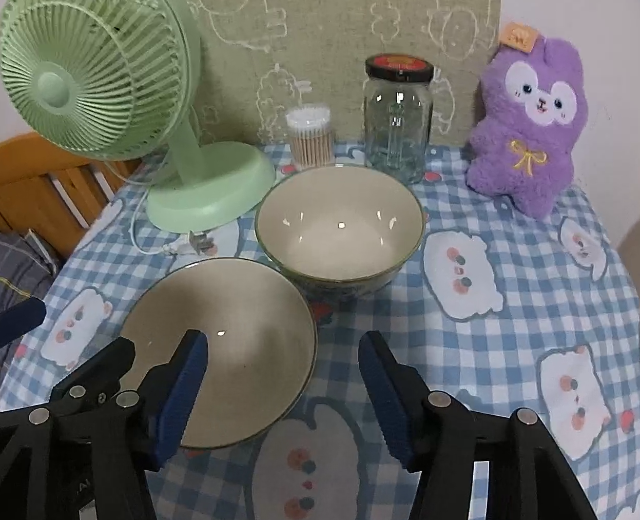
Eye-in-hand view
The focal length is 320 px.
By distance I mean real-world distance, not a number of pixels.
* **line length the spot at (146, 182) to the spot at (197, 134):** 107 millimetres
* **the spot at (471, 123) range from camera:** 369 millimetres
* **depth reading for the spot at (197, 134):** 430 millimetres
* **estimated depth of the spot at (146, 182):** 406 millimetres
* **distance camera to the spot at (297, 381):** 157 millimetres
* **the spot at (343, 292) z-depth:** 210 millimetres
